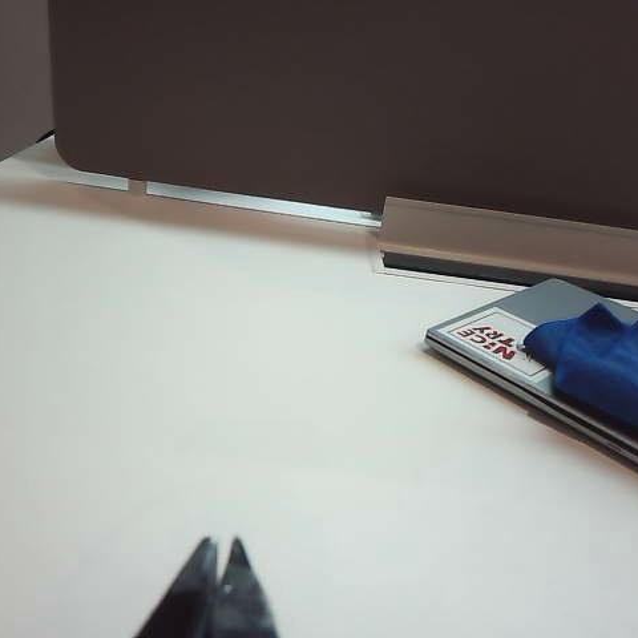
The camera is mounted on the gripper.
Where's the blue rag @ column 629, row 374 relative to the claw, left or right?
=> right
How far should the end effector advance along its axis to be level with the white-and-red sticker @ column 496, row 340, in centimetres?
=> ~36.6 cm
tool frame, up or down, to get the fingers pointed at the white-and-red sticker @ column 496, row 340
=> down
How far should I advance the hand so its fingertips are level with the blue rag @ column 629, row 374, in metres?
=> ~0.280 m
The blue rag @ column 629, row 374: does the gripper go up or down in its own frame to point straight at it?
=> down
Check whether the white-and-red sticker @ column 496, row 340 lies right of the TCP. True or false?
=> true
